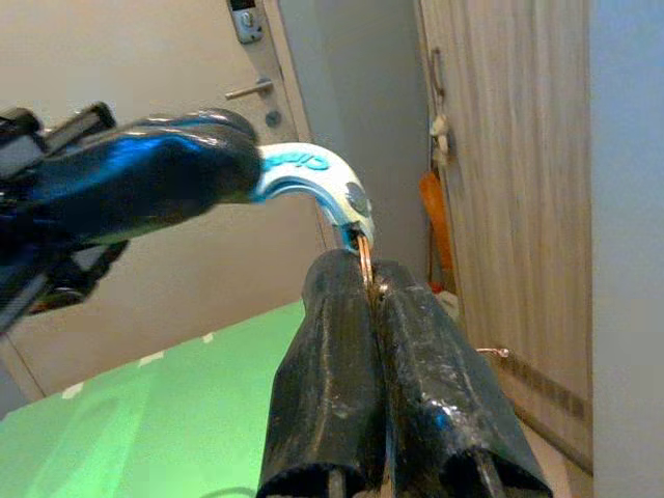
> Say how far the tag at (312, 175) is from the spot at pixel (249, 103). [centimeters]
About 105.7 cm.
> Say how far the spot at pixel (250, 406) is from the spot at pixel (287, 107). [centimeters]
About 79.0 cm.
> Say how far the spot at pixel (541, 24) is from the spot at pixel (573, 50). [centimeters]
About 7.0 cm.
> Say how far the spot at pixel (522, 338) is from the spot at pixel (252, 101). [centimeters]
About 86.8 cm.
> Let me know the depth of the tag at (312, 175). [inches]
About 4.2 in.
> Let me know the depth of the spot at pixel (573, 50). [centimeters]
About 59.9 cm.
